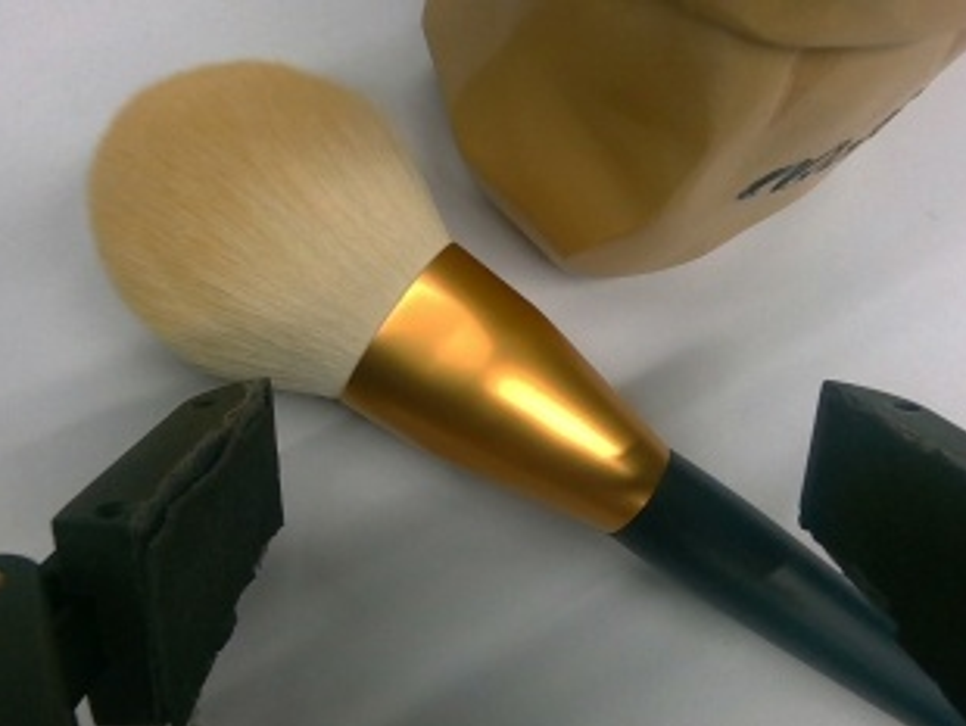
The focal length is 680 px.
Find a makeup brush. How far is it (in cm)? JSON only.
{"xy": [282, 260], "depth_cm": 9.2}
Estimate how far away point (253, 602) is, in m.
0.108
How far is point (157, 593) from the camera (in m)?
0.062
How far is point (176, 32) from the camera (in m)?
0.128
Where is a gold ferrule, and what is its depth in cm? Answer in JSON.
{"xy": [472, 381], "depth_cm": 9.8}
